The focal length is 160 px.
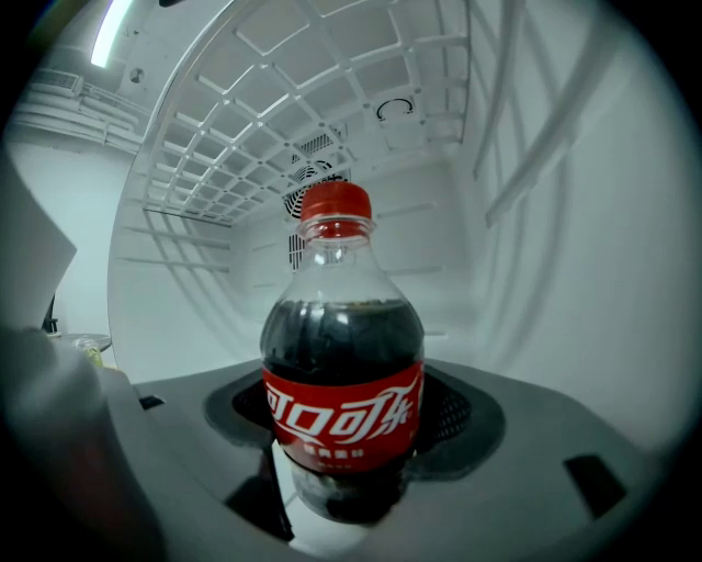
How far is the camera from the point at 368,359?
7.5 cm

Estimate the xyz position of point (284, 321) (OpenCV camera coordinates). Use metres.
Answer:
(-0.037, 0.024, 0.087)

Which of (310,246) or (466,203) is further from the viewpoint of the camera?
(466,203)

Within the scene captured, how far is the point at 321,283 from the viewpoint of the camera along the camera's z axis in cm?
9.0

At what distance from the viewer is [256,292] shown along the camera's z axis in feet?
0.801

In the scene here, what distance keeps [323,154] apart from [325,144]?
0.085 m

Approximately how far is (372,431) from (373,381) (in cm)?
3.0

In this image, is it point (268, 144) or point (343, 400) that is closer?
point (343, 400)

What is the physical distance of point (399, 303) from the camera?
3.79 inches

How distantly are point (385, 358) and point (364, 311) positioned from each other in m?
0.026

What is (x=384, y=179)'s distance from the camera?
16.5 centimetres

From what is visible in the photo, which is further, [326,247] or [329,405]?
[326,247]

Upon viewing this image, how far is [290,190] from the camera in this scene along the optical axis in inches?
7.72

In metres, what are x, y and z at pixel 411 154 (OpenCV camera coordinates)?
(0.065, -0.134, 0.149)

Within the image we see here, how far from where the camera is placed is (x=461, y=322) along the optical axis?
0.438ft

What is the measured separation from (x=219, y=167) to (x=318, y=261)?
0.152 m

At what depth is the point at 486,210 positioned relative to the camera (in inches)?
4.01
